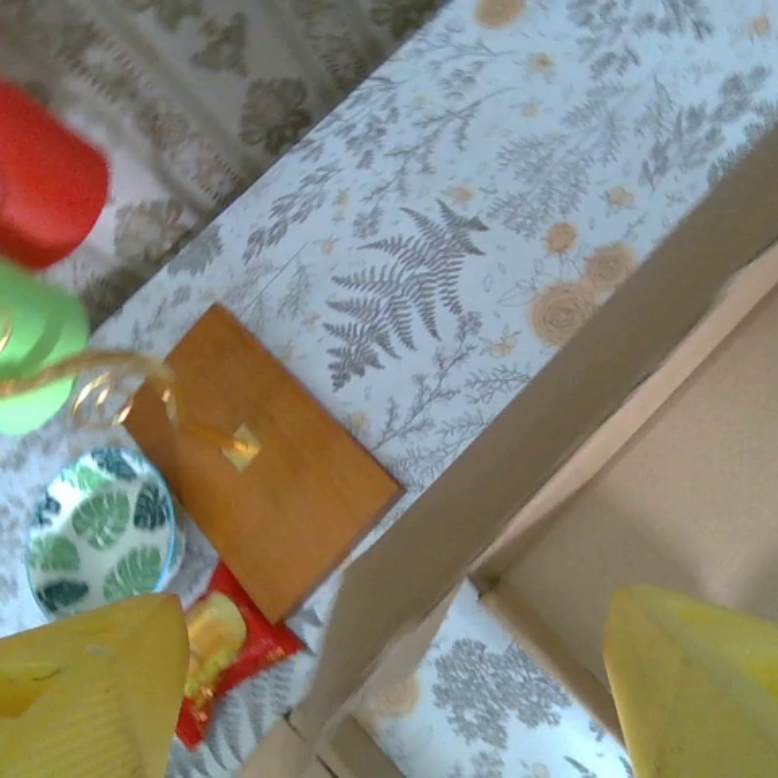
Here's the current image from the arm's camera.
Does the right side of the frame lie nearer to the brown cardboard box at (699, 449) than the left side does?
yes
Placing a thin print of this photo face down on a lightbox and looking down through the paper, which side would the brown cardboard box at (699, 449) appear on: right or left?
left
